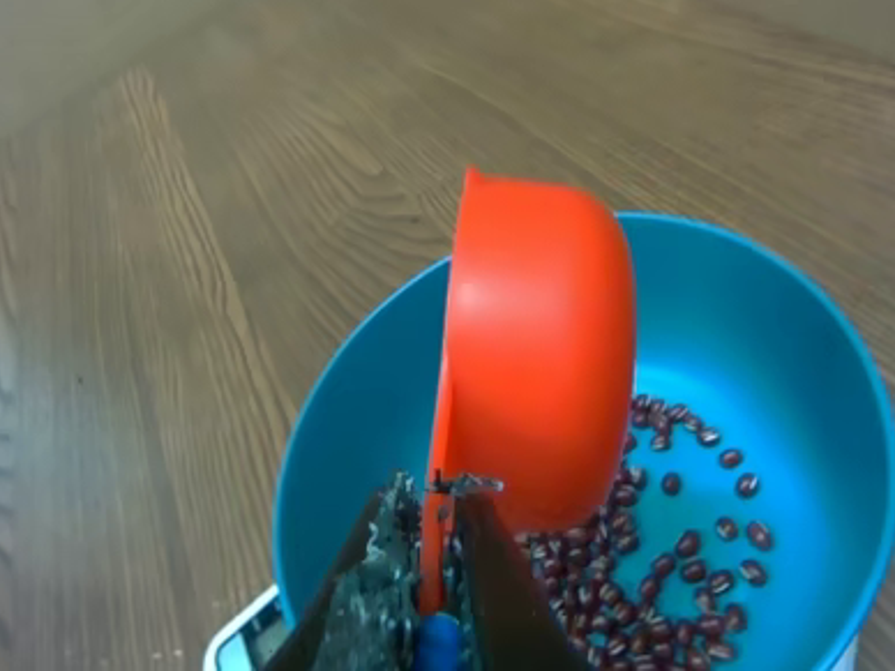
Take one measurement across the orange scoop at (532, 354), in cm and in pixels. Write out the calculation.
Real span ≈ 3.2 cm
Endpoints: (446, 345), (634, 366)
Span in the image = √((634 − 446)² + (366 − 345)²) = 189 px
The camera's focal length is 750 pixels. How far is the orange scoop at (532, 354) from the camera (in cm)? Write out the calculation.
Depth = focal length × real span ÷ span in the image = 750 × 3.2 ÷ 189 = 12.7 cm
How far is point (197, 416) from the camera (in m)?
0.407
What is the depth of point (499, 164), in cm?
46.9
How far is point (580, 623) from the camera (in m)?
0.221
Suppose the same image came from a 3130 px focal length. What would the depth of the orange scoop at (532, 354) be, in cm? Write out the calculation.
Depth = focal length × real span ÷ span in the image = 3130 × 3.2 ÷ 189 = 53.0 cm
